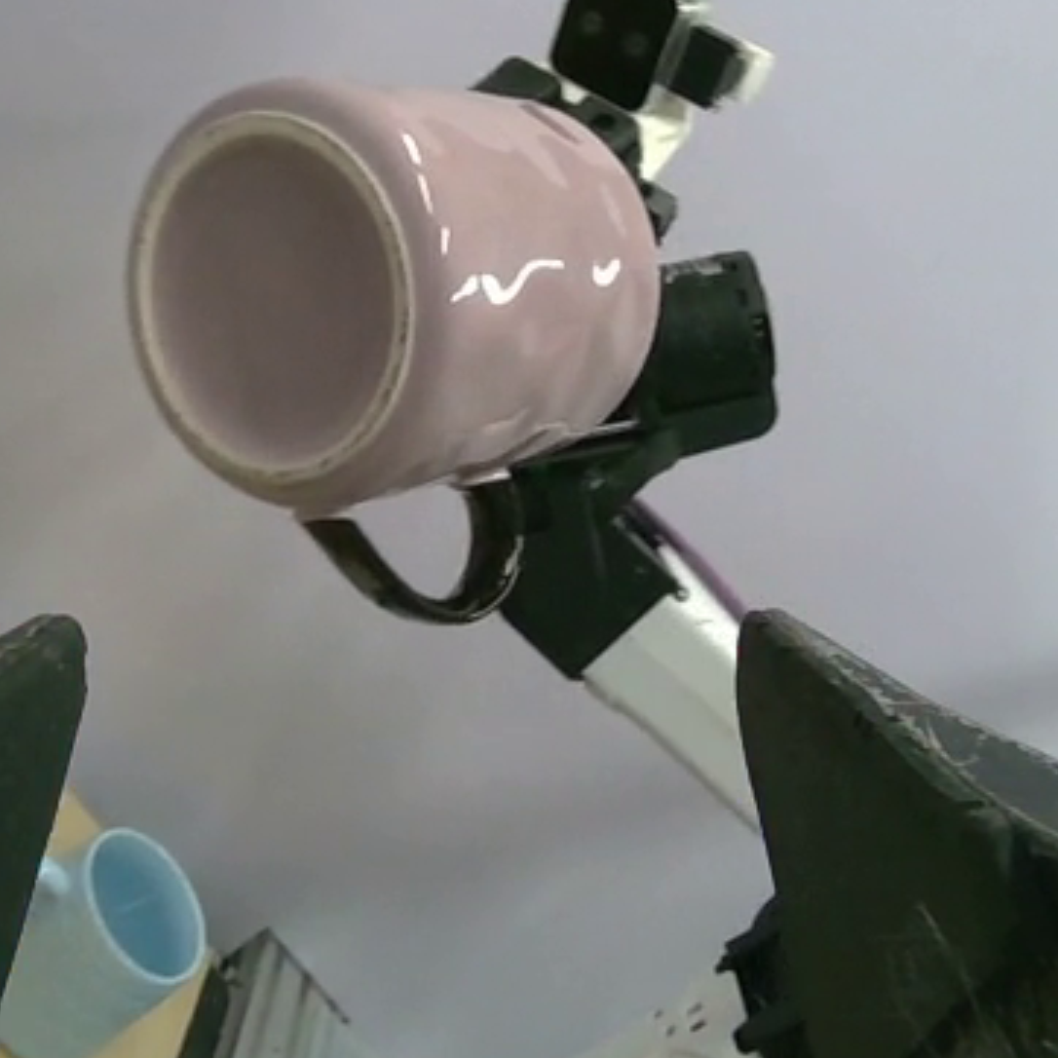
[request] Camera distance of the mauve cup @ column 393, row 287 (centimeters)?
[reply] 19.9 cm
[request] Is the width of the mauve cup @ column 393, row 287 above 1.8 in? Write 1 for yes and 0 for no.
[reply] 1
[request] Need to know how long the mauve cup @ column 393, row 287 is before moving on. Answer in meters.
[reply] 0.113 m
